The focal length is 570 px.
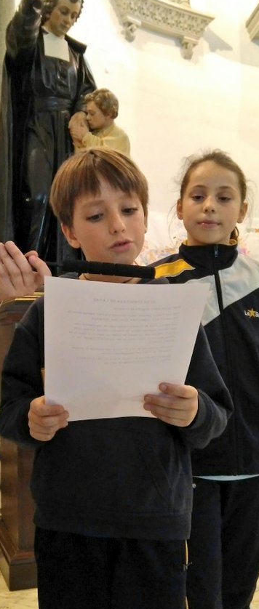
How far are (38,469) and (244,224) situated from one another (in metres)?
4.87

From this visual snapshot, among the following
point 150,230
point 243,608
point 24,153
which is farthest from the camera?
point 150,230

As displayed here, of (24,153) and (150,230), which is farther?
(150,230)

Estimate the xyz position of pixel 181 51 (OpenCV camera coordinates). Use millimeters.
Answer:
(494, -2393, 5451)

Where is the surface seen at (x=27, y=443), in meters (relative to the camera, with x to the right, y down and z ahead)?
(-0.15, 0.20, 0.81)

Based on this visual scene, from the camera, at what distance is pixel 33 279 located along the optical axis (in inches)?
32.5

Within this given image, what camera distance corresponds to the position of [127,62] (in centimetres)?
512

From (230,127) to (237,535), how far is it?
16.5 ft

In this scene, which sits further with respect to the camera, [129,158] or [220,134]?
[220,134]

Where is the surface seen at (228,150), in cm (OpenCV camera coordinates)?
(96, -151, 557)

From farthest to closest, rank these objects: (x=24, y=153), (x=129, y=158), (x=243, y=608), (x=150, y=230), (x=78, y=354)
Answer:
(x=150, y=230), (x=24, y=153), (x=243, y=608), (x=129, y=158), (x=78, y=354)

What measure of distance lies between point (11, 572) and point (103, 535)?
1216 mm

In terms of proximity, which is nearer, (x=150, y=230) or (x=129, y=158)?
(x=129, y=158)

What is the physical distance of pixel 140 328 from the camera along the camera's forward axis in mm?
676

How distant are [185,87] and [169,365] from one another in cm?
516

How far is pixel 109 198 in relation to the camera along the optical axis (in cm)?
85

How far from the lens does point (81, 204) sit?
2.81 ft

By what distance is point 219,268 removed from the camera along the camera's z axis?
3.89ft

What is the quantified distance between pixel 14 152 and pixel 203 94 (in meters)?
3.17

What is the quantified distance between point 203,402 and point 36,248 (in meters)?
2.17

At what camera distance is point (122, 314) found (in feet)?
2.17

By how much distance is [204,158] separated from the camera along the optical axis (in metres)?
1.24

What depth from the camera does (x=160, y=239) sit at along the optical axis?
5173mm
